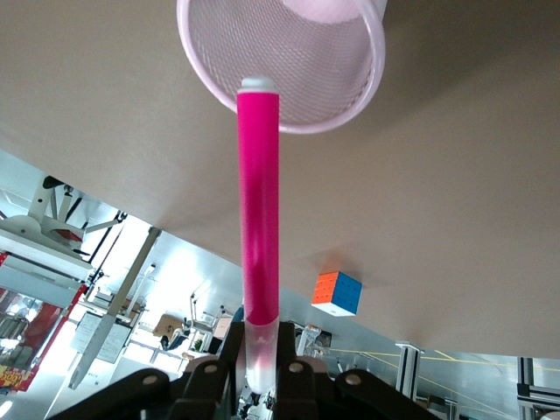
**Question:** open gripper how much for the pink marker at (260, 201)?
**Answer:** 0.5 inches

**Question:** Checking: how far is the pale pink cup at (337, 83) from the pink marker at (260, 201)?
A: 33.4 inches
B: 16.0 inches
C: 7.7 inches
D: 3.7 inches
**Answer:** D

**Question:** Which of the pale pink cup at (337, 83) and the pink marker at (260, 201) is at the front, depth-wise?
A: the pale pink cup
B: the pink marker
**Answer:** B

